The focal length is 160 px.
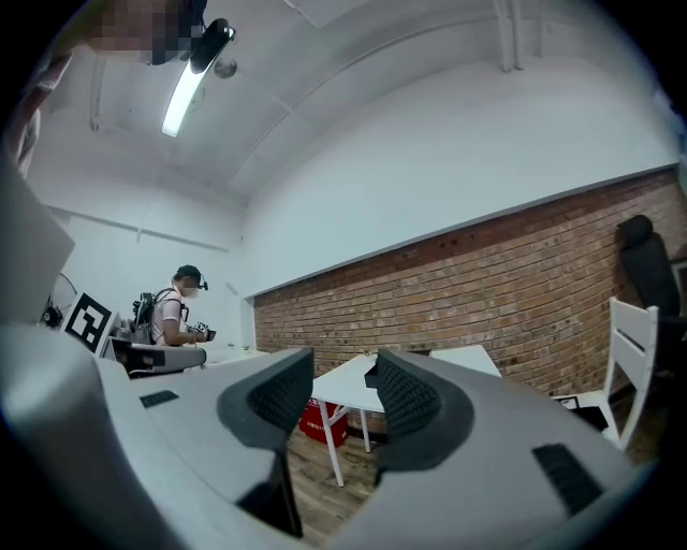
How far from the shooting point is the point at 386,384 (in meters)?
0.084

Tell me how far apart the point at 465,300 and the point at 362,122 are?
1754 mm

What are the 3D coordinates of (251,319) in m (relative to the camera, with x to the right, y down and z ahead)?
(-1.278, 0.660, 1.973)

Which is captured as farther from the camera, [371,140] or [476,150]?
[371,140]

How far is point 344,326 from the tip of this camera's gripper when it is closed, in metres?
1.167

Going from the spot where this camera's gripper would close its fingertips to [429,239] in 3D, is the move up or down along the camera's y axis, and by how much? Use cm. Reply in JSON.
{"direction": "up", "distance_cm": 25.9}

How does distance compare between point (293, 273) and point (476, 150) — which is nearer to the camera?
point (476, 150)

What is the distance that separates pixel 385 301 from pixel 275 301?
130.3 centimetres

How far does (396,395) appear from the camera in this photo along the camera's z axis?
73mm

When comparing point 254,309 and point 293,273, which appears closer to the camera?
point 293,273

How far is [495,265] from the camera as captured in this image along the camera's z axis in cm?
71.7

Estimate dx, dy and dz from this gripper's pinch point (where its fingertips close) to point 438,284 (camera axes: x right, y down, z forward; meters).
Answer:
(0.564, 0.025, 0.785)

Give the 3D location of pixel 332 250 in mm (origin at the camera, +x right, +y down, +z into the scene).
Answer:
(-101, -153, 1202)

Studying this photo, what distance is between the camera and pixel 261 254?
5.962 ft

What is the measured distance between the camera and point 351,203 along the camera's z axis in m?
1.167

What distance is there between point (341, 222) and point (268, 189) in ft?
5.160

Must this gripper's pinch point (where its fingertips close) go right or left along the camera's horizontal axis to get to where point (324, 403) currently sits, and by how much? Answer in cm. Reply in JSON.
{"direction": "left", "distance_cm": 9.2}

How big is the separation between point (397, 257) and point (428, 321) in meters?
0.460

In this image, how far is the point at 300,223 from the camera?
147.4 cm

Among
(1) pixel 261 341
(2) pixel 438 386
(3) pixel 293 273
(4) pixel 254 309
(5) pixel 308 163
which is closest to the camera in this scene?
(2) pixel 438 386

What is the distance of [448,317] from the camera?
2.718ft

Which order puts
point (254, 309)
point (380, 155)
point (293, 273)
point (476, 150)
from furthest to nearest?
point (254, 309), point (293, 273), point (380, 155), point (476, 150)

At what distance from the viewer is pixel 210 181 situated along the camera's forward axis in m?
1.853

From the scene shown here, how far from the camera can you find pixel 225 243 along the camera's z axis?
6.584 feet

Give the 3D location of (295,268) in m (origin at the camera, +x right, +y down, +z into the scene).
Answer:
(-0.448, -0.028, 1.413)

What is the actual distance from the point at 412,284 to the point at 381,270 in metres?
0.237

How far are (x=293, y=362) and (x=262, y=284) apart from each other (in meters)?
1.873
